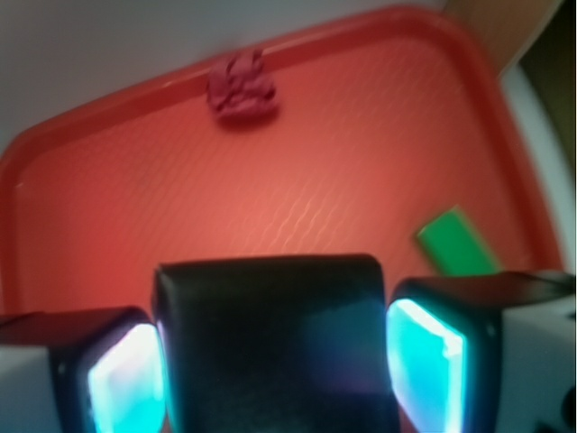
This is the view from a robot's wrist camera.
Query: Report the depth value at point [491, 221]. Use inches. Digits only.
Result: 7.7
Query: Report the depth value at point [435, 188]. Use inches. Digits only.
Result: 8.0
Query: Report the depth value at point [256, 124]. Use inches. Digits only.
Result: 8.9
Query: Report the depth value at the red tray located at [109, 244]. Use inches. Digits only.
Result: 8.8
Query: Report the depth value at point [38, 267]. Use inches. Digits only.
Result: 9.0
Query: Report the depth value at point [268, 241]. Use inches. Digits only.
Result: 8.3
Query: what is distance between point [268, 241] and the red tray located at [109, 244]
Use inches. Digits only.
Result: 4.8
